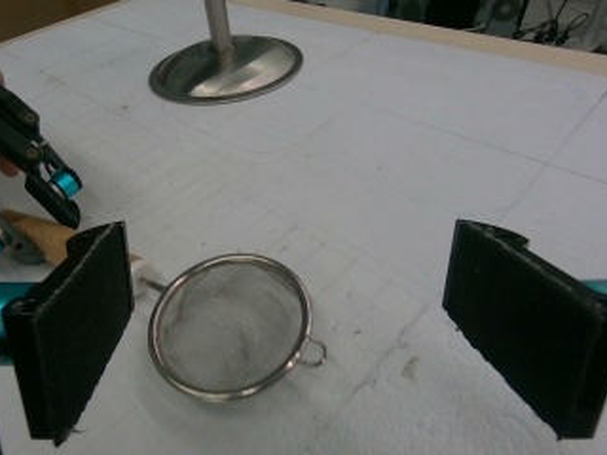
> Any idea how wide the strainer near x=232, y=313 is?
7.2 centimeters
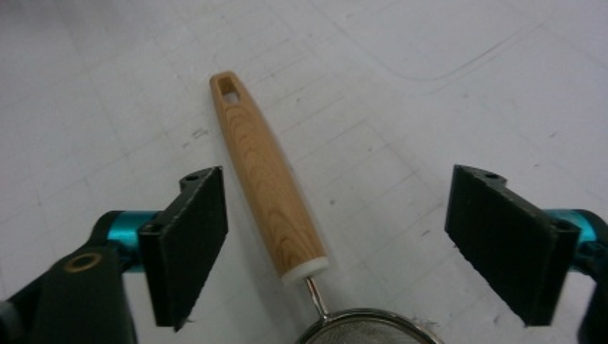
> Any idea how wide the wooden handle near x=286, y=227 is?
2.2 centimeters
